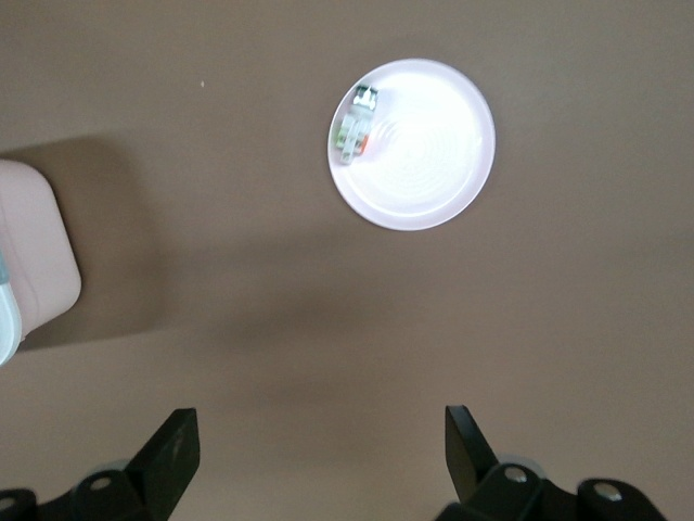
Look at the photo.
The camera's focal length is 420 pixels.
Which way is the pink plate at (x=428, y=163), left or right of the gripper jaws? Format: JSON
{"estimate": "right"}

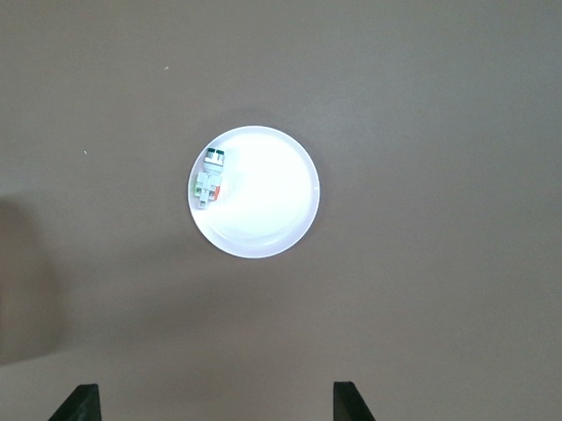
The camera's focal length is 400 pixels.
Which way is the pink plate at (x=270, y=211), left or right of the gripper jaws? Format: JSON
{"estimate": "right"}

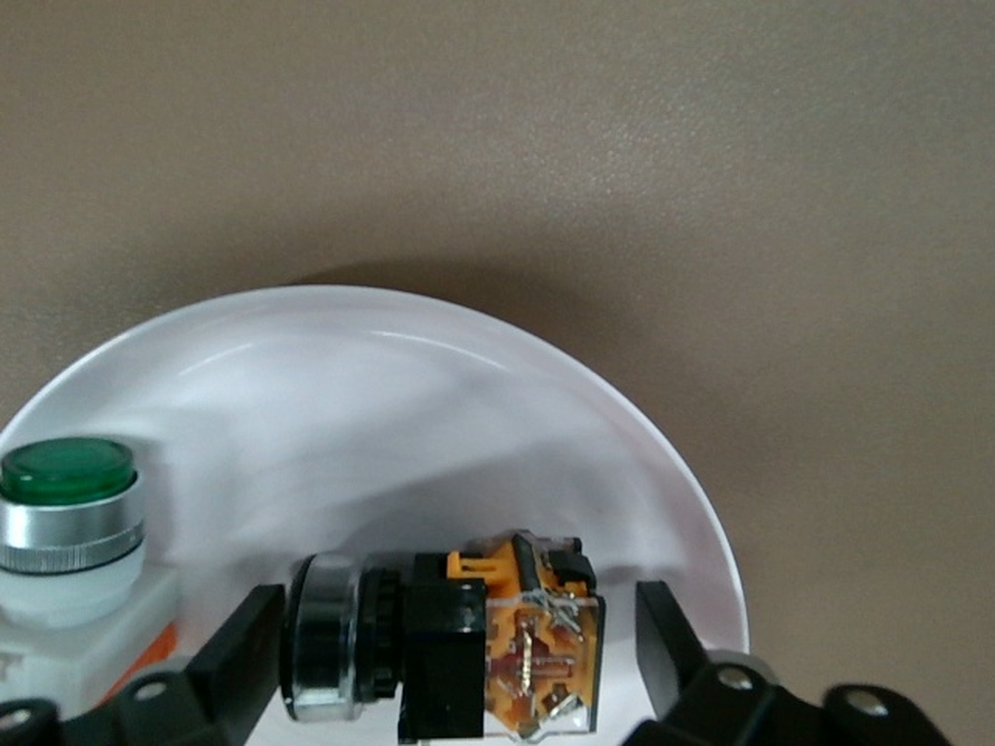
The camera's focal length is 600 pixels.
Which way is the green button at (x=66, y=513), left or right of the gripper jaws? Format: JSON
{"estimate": "left"}

